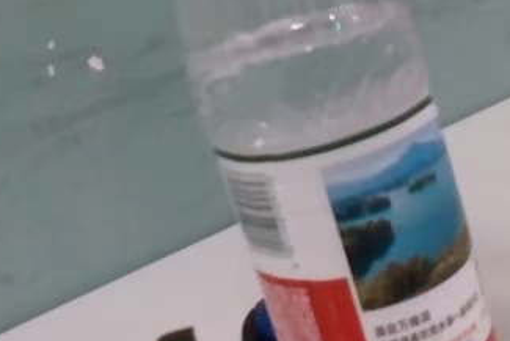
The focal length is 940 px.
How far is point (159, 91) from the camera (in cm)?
55.7
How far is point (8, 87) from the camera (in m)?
0.519
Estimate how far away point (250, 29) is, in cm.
24.3
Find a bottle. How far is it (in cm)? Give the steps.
Location: (306, 71)
Endpoints: (200, 113), (419, 44)
Size in the image = sqrt((419 - 200)^2 + (113 - 44)^2) = 230 px
Real size ≈ 6.1 cm
Depth = focal length * real size / size in the image = 940 * 6.1 / 230 = 24.9 cm
